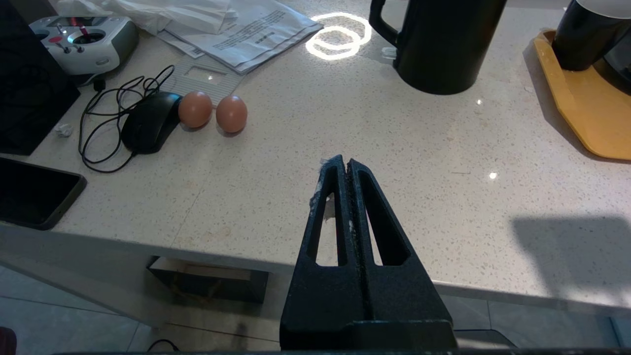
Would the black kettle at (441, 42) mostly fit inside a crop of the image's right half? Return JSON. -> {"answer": "yes"}
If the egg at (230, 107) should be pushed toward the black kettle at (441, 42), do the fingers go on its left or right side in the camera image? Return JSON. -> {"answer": "left"}
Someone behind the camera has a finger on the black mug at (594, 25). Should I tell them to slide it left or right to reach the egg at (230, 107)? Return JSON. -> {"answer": "left"}
